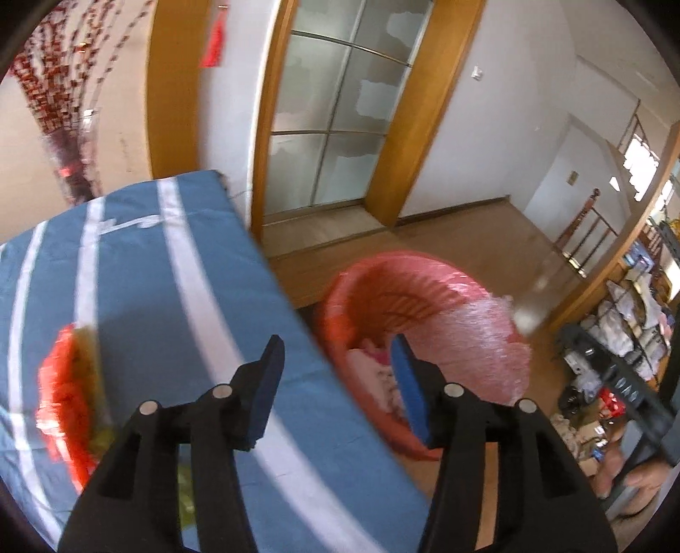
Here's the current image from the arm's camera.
I'm checking: the table near x=140, y=276 further than 10 cm from the camera?
Yep.

depth of pixel x=407, y=178
Measure in centimetres.
146 cm.

How far back from the lens is pixel x=556, y=245, in centimetres?
282 cm.

Taking depth into account, what's the distance between the table near x=140, y=276 and pixel x=251, y=390, in centimetres?
24 cm.

Estimate the distance from the camera to pixel x=461, y=322. Measure in centimetres.
37 cm.

How far do you reckon pixel x=407, y=178 is from pixel x=556, y=245, in centimetres?
312 cm.

How do pixel x=430, y=173 and pixel x=533, y=263 compare, which is closer to the camera?
Pixel x=430, y=173.

What is the distance between pixel x=533, y=263 and pixel x=487, y=107, measured point to point, in centimetres?
164 cm.

